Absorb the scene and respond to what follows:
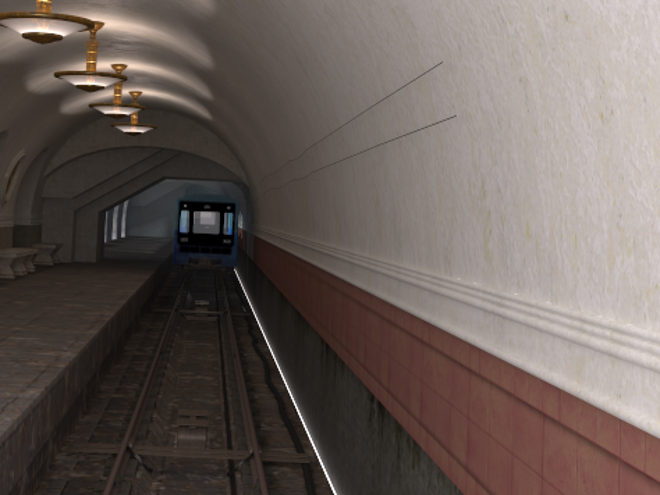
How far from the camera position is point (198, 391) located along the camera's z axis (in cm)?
1831

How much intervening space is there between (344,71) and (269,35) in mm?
2642

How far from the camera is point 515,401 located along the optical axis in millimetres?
4805

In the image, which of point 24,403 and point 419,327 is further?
point 24,403

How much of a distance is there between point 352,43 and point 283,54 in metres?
3.45

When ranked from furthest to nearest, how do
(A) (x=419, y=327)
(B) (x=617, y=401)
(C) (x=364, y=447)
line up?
(C) (x=364, y=447)
(A) (x=419, y=327)
(B) (x=617, y=401)

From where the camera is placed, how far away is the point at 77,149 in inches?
1204

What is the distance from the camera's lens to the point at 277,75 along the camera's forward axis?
12168 millimetres

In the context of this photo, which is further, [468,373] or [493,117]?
[468,373]

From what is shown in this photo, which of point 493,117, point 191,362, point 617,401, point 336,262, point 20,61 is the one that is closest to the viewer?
point 617,401

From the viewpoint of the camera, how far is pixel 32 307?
17.6 m

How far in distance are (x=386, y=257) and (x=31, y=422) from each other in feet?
10.2

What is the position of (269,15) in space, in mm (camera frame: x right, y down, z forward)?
(-487, -1888, 9975)

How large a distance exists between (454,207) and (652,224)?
2.56 metres

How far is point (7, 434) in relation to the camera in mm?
8149

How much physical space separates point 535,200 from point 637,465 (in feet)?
3.92

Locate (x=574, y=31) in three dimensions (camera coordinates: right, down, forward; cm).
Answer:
(70, -63, 363)

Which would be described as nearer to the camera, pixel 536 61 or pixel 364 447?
pixel 536 61

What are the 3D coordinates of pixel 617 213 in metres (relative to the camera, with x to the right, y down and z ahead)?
(0.80, -0.10, 3.58)

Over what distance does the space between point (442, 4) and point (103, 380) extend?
44.9ft

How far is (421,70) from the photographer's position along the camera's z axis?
5.93 m

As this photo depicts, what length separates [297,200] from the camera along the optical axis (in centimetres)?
1586

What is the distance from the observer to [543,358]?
4.37 metres
